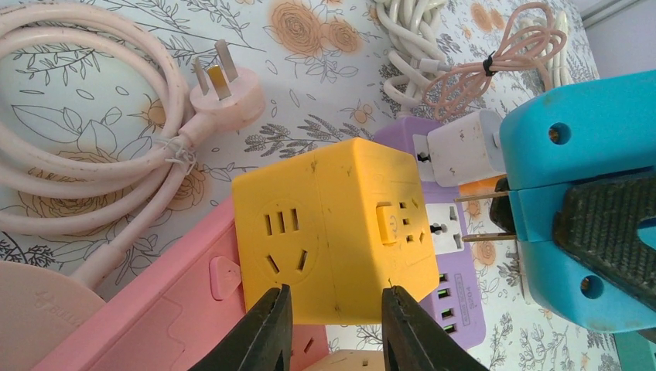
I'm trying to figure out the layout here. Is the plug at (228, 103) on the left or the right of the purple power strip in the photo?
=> left
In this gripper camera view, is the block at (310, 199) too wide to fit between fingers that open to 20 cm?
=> No
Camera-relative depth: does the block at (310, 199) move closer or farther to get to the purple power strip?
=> farther
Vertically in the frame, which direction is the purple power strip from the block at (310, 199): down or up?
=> up
